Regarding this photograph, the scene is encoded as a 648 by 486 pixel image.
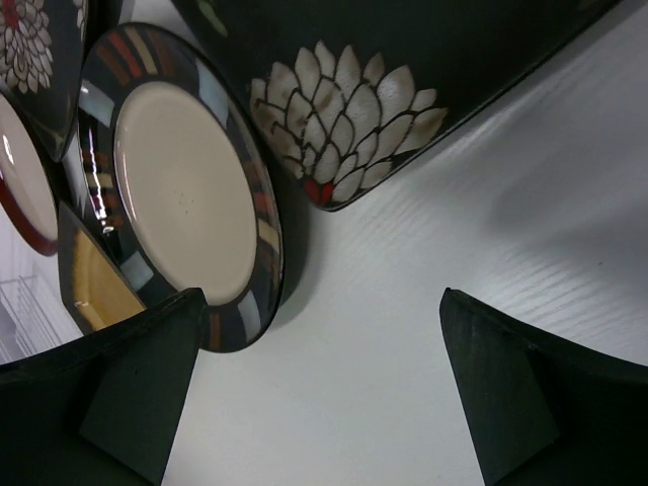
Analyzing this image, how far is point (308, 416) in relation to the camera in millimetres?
292

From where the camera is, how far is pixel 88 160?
32.1 centimetres

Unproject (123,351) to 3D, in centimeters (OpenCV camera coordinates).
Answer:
(-4.5, 2.5, 9.0)

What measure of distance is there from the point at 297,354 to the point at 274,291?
70 mm

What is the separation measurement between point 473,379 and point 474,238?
0.072m

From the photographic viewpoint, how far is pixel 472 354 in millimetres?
116

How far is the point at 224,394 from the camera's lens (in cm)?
36.1

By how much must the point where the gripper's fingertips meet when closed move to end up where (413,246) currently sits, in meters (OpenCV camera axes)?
(0.044, -0.018, 0.041)

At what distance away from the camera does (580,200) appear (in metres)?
0.141

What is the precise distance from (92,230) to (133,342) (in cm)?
32.6

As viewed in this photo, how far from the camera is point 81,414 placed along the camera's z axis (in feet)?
0.246

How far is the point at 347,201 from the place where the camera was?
169 mm

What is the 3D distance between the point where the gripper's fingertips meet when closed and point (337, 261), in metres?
0.075

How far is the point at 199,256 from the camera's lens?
29.3 cm

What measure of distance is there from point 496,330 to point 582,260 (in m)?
0.073

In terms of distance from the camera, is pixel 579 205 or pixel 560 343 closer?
pixel 560 343

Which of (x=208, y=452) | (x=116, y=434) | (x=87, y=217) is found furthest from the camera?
(x=208, y=452)

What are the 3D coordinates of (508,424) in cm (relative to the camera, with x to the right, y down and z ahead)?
(4.5, 4.3, 9.4)

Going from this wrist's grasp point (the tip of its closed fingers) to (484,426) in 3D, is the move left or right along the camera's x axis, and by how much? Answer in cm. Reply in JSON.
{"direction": "right", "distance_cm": 4.5}

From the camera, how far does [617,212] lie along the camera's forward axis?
5.35 inches

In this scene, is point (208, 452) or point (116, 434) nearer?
point (116, 434)

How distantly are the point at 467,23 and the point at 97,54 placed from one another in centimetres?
23.8

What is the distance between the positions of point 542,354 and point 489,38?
0.340 ft

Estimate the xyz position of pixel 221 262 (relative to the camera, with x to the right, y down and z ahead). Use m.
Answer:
(-0.069, 0.015, 0.278)

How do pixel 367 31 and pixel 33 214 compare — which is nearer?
pixel 367 31

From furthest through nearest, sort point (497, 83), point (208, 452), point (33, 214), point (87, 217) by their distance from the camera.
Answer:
point (33, 214) > point (208, 452) > point (87, 217) > point (497, 83)

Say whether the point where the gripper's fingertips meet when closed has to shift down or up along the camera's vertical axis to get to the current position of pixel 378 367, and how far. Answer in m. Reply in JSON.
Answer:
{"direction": "down", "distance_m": 0.052}
